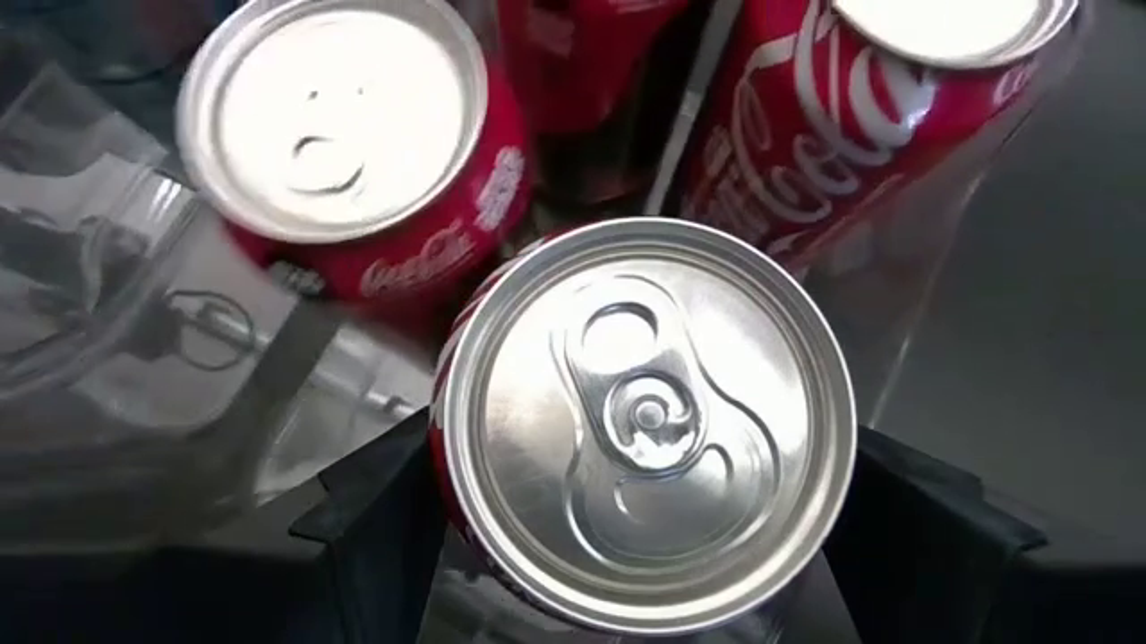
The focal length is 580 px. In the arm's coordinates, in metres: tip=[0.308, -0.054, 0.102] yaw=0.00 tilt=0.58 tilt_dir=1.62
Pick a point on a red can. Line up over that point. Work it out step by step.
Red can: pixel (640, 421)
Going straight down, the gripper lands at: (627, 425)
Error right in the picture ≈ 0.000 m
Error up in the picture ≈ -0.001 m
Picture right, in the arm's axes = (cos(yaw), sin(yaw)) = (cos(0.00), sin(0.00)) = (1.000, 0.000)
Picture up, in the arm's axes = (-sin(yaw), cos(yaw)) = (0.000, 1.000)
Move = error right · picture right + error up · picture up = 0.000 · (1.000, 0.000) + (-0.001) · (0.000, 1.000) = (0.000, -0.001) m
Goal = tip + move = (0.308, -0.054) + (0.000, -0.001) = (0.308, -0.055) m
Distance to move = √(0.000² + (-0.001)²) = 0.001 m
Lined up before moving (within 0.02 m)? 0.001 < 0.02, so yes
